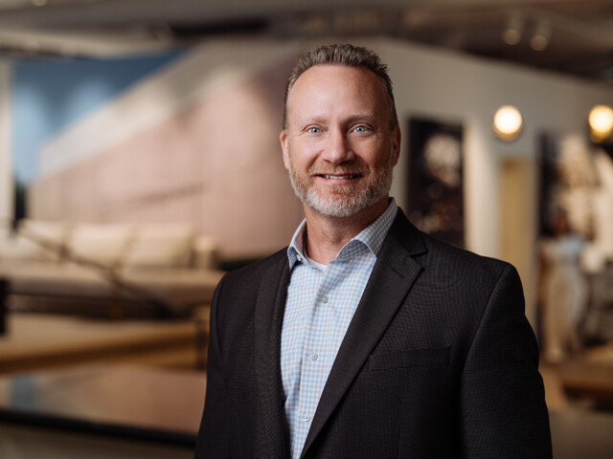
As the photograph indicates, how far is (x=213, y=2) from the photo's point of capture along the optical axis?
26.5 ft

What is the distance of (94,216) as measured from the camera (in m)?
9.90

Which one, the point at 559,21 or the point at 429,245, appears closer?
the point at 429,245

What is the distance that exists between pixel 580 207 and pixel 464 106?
1.98 metres

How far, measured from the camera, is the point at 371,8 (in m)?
7.74

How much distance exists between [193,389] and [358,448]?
11.9 feet

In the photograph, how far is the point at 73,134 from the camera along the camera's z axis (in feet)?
33.0

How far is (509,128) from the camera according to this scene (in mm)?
6582

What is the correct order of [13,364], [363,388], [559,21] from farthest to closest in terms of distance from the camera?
[559,21]
[13,364]
[363,388]

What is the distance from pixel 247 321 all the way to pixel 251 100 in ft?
24.6

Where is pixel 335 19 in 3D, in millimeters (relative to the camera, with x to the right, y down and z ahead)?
(308, -2218, 8133)

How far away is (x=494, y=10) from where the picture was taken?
755cm

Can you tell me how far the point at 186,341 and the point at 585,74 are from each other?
19.1ft

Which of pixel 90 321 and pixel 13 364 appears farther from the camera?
pixel 90 321

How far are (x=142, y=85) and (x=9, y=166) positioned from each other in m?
2.31

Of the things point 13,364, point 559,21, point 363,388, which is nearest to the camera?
point 363,388

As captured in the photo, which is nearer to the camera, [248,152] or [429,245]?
[429,245]

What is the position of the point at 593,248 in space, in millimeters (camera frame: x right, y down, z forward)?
(3334, 217, 8961)

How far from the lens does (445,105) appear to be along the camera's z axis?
8.38m

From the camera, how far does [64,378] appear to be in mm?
4988

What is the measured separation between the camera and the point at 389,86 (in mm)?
1289

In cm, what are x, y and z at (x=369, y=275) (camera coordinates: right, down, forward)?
(11, 8, 133)

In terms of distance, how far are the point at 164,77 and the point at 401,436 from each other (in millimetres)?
8752
